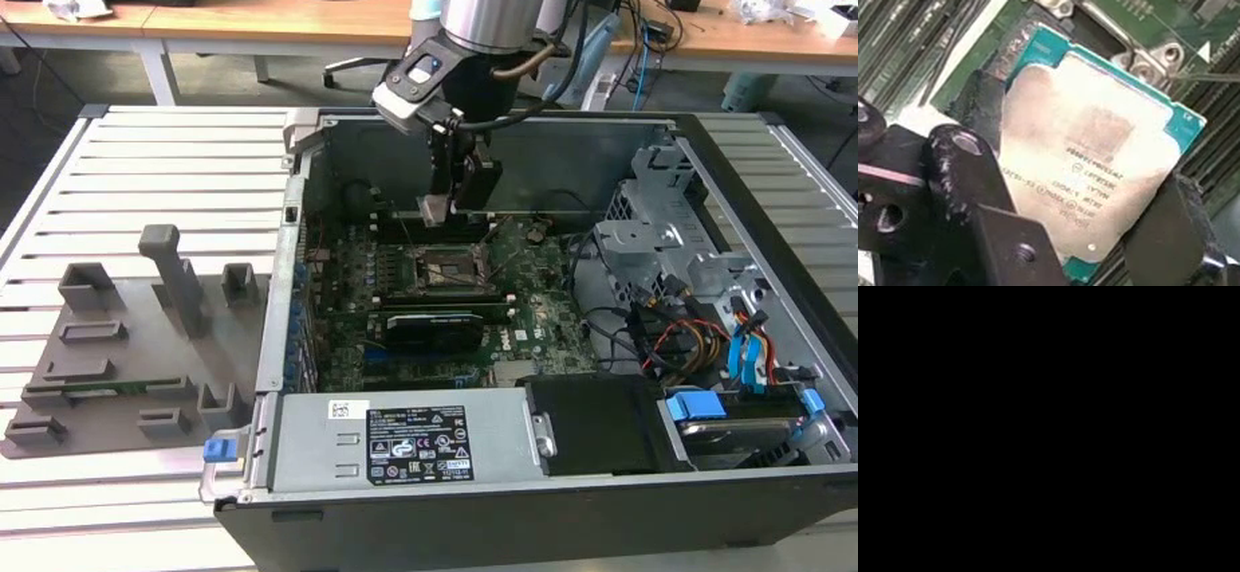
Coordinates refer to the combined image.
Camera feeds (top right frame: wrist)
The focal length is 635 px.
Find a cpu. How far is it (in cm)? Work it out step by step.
Position in the image: (1093, 152)
Edge pixels: (1002, 99), (1146, 204)
Apparent size = √((1146 − 1002)² + (204 − 99)²) = 178 px
Physical size ≈ 4.3 cm
Depth = focal length × physical size / apparent size = 635 × 4.3 / 178 = 15.3 cm
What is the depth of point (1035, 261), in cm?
8.5
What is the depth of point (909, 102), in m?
0.248
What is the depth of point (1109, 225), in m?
0.153
